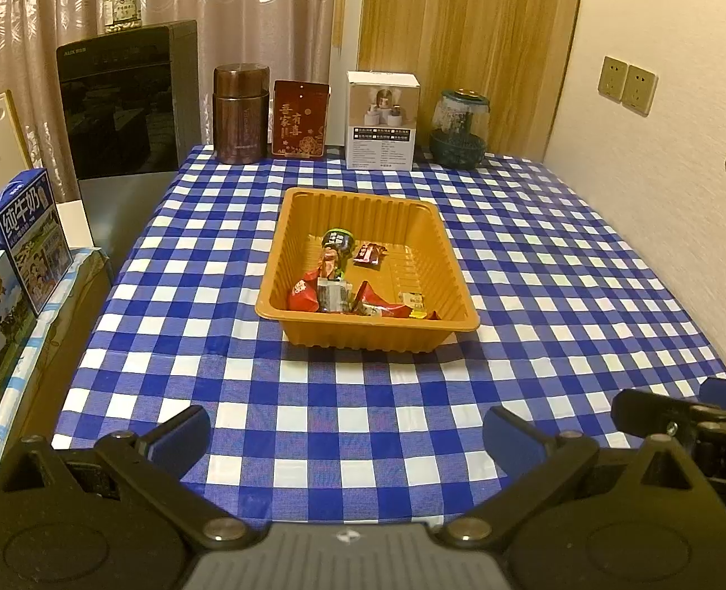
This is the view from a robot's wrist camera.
How far does the camera sit from the blue-and-white checked table at x=554, y=290 in millimetres? Tell me briefly. About 561 millimetres.
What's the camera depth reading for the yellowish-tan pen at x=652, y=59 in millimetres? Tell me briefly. I can't find the yellowish-tan pen in this picture.
Where in the image do you see a brown canister, and how far from the camera (in millimetres)? x=241, y=114, 731 millimetres
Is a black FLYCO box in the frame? No.
Where in the image do you see the red box, and how far from the camera (in millimetres)? x=301, y=118, 766 millimetres
